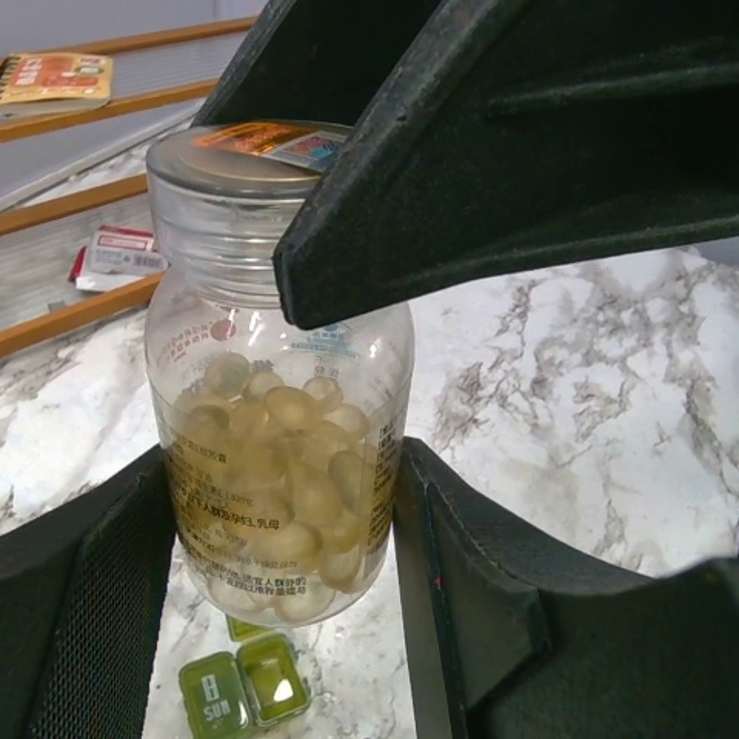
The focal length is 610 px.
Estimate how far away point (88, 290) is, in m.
0.520
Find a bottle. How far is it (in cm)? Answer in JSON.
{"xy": [282, 419], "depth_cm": 9.9}
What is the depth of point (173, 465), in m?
0.114
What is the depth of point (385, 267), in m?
0.084
